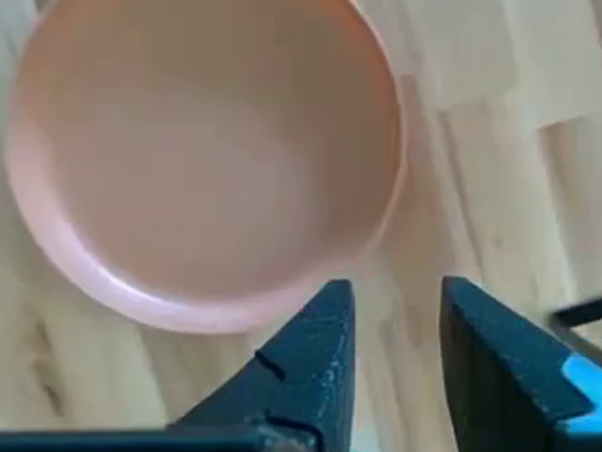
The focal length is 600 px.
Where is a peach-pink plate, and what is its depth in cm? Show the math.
Pixel: (203, 127)
Edges: (48, 258), (353, 5)
Size in the image = √((353 - 48)² + (258 - 5)²) = 396 px
Physical size ≈ 19.1 cm
Depth = focal length · physical size / size in the image = 600 · 19.1 / 396 = 28.9 cm
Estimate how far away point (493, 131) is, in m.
0.308
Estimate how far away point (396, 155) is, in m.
0.290
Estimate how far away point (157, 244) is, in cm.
30.4
